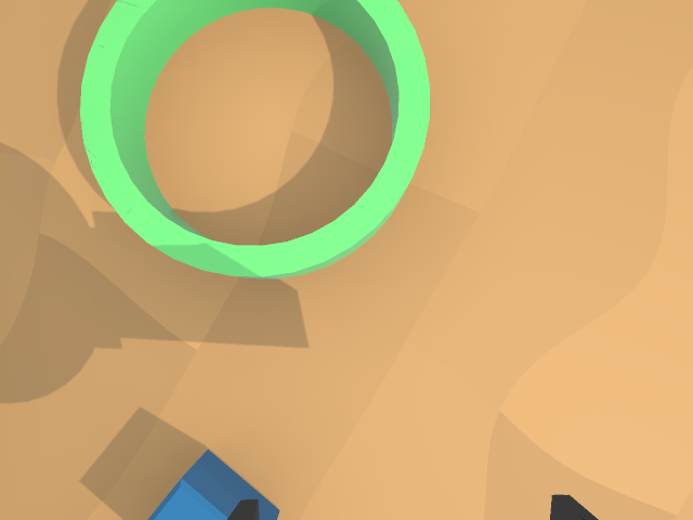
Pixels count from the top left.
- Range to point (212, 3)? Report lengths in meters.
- Roughly 0.160 meters.
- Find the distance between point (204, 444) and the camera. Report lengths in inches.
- About 6.3 inches.
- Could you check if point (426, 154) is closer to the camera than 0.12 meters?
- No.
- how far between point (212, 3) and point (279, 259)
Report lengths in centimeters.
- approx 8.1 centimeters
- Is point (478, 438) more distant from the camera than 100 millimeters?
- Yes.
